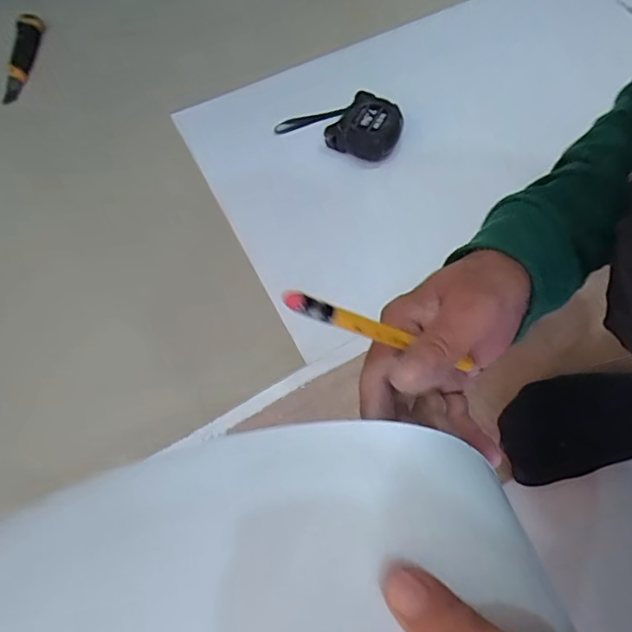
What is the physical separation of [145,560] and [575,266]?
288 mm

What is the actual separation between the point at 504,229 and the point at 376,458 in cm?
17.1

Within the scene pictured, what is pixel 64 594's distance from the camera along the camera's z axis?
0.193m

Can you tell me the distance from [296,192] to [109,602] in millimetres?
581

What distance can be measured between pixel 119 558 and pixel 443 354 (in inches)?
6.64

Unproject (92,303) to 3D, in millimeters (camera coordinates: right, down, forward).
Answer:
(-445, -25, 1017)

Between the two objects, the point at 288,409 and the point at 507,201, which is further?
the point at 288,409

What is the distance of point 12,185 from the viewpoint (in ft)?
3.274

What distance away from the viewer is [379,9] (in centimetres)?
120.3

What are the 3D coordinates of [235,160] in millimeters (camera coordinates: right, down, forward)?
(-108, -209, 689)

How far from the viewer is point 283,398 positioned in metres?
0.526

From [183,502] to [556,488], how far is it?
397 millimetres

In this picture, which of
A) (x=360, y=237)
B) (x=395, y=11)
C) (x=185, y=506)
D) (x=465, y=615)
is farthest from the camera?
(x=395, y=11)

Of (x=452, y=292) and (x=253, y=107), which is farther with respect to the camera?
(x=253, y=107)

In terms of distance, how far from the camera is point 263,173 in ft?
2.262

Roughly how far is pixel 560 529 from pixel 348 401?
235 mm

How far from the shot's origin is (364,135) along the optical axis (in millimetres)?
636

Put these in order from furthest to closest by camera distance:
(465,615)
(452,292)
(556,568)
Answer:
(556,568), (452,292), (465,615)

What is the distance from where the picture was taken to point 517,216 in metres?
0.312

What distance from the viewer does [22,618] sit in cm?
18.8

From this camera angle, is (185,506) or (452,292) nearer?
(185,506)

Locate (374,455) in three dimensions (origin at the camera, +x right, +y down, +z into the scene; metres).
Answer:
(0.027, 0.064, 0.229)

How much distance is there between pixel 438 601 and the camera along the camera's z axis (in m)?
0.183
